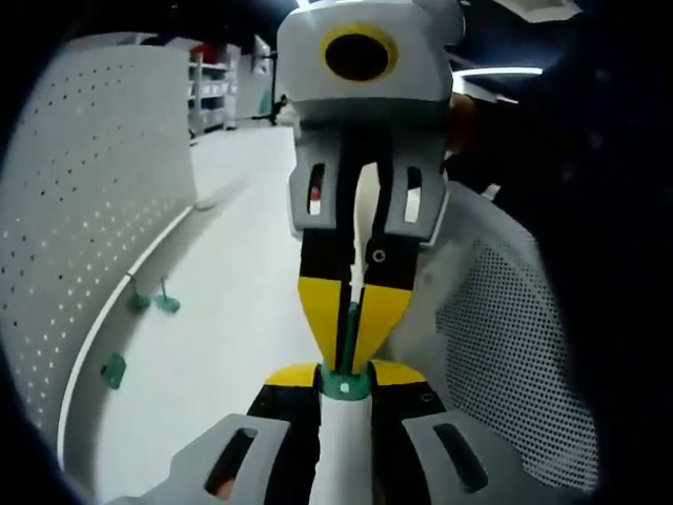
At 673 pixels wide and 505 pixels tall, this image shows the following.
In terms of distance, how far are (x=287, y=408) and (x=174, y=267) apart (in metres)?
0.33

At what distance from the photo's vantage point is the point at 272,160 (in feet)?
2.43

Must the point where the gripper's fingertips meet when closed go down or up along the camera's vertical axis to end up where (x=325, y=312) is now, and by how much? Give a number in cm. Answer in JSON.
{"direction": "up", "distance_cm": 2.5}

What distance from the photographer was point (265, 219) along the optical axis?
0.41 meters

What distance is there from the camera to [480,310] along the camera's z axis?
0.16 metres

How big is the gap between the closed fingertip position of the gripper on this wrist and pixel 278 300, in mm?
159

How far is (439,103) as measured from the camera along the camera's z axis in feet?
0.24

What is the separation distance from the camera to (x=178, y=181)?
352 millimetres

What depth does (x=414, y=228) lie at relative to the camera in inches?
3.65

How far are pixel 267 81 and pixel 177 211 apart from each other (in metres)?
3.83

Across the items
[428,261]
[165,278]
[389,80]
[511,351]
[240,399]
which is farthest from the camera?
[165,278]

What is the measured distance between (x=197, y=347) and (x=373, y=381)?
208mm

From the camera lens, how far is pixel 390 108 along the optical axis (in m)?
0.08

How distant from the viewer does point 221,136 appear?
1258 millimetres

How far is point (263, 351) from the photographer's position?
20.9 centimetres

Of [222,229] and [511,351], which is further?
[222,229]

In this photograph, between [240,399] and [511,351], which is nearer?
[511,351]

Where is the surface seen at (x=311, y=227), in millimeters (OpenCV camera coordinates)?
(-13, -14, 103)

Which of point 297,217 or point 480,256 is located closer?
point 297,217

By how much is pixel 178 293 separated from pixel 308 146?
10.72 inches

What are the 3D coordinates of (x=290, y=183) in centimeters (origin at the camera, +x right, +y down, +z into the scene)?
(-2.5, -3.8, 10.9)

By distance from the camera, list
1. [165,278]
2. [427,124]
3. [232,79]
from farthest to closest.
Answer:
[232,79] > [165,278] > [427,124]

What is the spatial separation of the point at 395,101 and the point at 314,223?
2.65 inches

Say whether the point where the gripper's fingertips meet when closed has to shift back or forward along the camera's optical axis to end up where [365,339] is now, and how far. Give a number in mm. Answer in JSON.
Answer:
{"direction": "back", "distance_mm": 30}

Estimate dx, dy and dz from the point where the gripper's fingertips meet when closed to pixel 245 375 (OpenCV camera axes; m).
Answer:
(-0.091, 0.066, 0.061)

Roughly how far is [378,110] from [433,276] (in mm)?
174

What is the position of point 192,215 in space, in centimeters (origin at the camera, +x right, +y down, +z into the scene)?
(-31.8, -9.1, 40.4)
